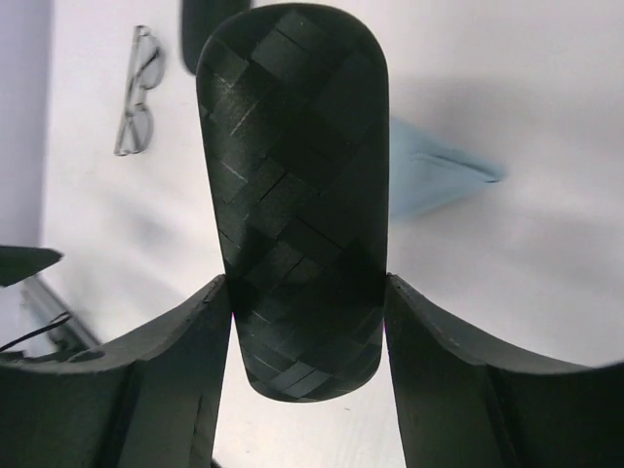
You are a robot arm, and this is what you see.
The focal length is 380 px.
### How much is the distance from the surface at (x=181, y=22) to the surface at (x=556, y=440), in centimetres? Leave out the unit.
39.6

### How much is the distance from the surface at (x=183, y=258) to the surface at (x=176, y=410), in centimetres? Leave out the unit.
33.4

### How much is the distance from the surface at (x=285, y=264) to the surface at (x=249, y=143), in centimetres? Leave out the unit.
4.1

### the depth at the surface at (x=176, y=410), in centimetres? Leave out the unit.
8.6

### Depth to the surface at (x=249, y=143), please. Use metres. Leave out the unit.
0.112

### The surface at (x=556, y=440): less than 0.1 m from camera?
Yep

